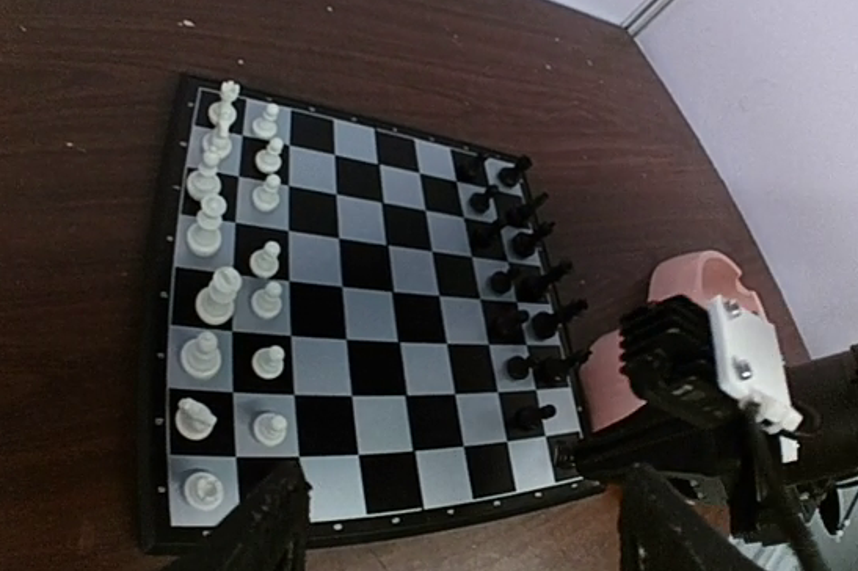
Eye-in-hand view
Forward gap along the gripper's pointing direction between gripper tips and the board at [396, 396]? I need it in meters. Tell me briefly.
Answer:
Around 0.148 m forward.
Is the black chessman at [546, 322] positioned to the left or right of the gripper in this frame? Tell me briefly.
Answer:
The black chessman at [546, 322]? right.
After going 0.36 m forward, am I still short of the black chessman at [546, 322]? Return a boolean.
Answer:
false
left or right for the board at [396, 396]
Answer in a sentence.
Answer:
The answer is left.
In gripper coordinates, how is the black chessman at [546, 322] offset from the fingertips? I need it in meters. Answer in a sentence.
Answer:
Move the gripper 0.054 m right, 0.124 m down and 0.230 m forward.
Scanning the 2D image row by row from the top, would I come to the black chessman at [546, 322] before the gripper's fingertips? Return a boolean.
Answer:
True.
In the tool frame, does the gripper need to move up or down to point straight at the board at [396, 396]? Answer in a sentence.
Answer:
In the end effector's frame, the vertical direction toward the board at [396, 396] is down.
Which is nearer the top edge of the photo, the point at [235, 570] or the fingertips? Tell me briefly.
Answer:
The fingertips are closer to the top edge than the point at [235, 570].
